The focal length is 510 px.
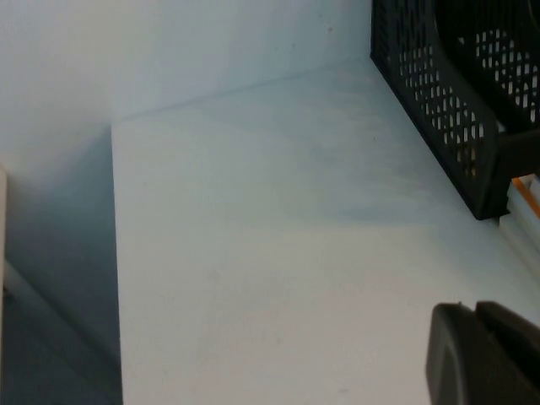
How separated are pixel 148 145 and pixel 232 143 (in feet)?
0.34

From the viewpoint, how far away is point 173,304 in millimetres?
451

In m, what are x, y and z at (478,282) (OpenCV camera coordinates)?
(0.172, 0.059, 0.417)

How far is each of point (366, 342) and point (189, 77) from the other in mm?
369

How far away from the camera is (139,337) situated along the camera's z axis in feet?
1.43

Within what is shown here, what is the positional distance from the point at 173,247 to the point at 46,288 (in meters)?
0.41

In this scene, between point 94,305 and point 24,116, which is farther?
point 94,305

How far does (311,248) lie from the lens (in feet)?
1.53

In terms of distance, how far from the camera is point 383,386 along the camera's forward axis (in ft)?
1.23

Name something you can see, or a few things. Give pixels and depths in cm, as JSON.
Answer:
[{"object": "stand", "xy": [440, 101], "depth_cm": 47.7}]

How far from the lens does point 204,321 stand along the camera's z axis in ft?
1.43

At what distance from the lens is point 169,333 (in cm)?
43.2

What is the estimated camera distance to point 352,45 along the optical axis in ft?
2.05

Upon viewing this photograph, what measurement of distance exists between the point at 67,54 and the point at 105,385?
70.8cm

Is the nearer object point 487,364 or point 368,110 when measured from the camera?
point 487,364

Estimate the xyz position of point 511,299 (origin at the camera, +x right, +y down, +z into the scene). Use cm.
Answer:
(19.2, 7.0, 40.3)

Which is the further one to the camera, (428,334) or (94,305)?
(94,305)

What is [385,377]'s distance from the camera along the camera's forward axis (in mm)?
378
